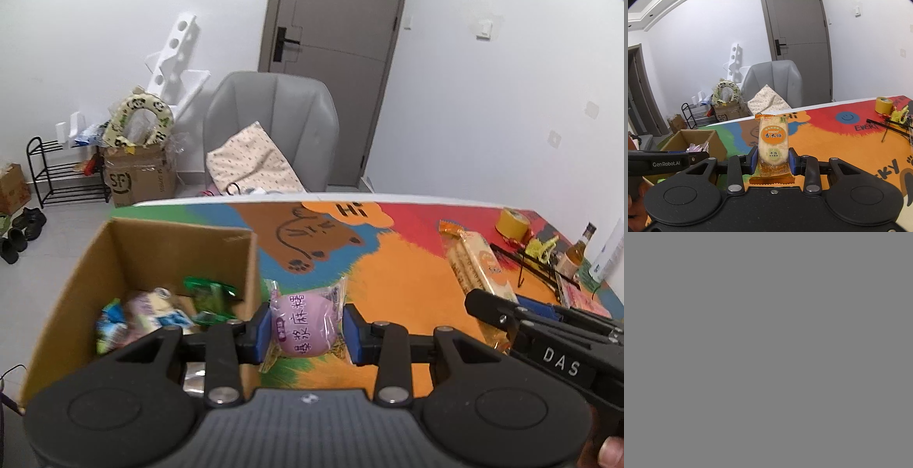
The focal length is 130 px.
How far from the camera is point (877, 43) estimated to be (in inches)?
27.11

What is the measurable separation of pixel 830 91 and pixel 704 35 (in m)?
2.181

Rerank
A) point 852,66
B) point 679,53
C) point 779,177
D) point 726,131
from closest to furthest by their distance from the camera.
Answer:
point 779,177, point 726,131, point 852,66, point 679,53

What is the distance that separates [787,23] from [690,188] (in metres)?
1.999

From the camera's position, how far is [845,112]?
0.474 m

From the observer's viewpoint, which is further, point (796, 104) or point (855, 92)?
point (855, 92)

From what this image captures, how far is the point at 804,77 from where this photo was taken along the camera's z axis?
189.8 centimetres

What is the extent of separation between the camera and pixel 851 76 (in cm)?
127.2

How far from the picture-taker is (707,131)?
0.322m

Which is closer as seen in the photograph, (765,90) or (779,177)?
(779,177)

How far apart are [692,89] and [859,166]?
7.916 feet

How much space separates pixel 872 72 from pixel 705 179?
4.209ft

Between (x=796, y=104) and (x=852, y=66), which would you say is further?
(x=852, y=66)

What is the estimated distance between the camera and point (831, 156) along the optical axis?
307 mm

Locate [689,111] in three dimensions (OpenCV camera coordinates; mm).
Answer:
(-1540, -128, 2076)

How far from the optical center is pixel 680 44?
155.0cm

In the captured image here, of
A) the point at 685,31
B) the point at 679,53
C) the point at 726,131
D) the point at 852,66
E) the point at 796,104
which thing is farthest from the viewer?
the point at 679,53

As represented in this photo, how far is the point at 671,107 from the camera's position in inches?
82.21

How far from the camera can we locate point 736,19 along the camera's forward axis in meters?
1.466

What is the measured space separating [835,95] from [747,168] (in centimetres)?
207.4

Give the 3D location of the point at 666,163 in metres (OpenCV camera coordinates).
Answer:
(-0.103, 0.044, 0.091)

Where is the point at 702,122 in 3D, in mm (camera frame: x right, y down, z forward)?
(-1301, 73, 2178)

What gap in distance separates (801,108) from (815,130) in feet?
0.558
